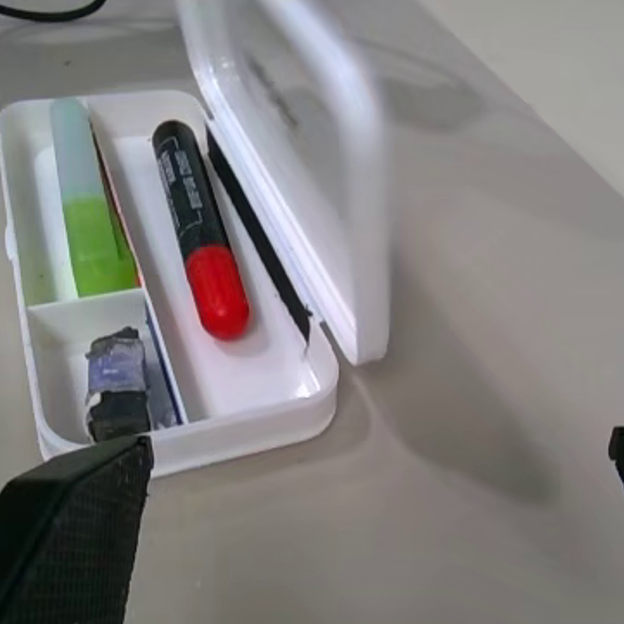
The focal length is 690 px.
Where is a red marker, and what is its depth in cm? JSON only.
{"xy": [196, 225], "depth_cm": 24.5}
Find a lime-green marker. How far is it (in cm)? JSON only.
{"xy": [83, 222], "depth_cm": 23.5}
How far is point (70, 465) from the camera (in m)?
0.081
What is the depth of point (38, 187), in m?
0.280
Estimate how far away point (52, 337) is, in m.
0.223
